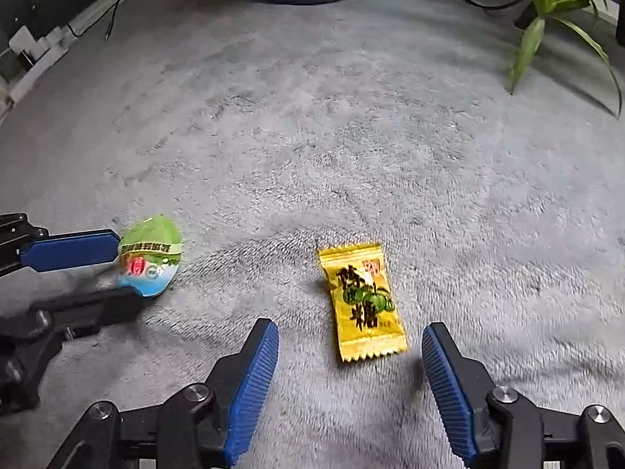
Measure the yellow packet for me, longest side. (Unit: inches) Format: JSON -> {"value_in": 1.9}
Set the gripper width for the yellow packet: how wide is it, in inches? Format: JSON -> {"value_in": 0.9}
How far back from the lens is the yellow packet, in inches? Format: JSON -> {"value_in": 5.3}
